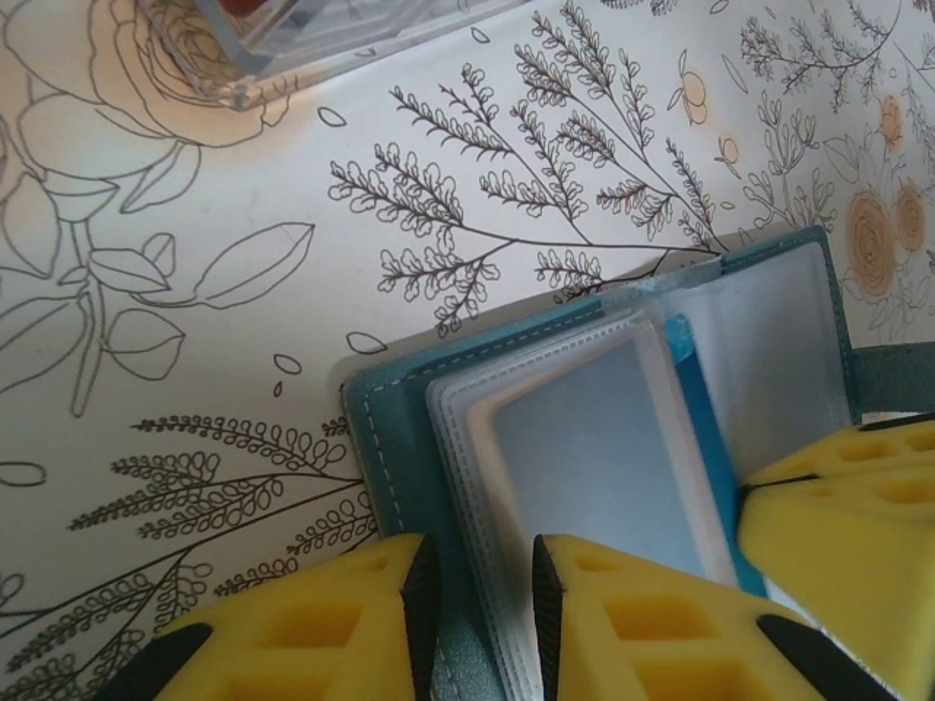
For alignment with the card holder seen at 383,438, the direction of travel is left.
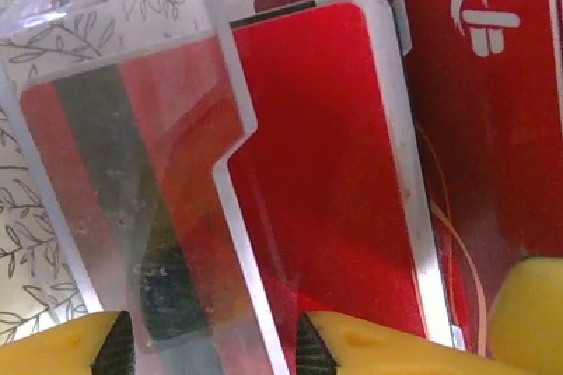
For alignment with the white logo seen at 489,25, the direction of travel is right.
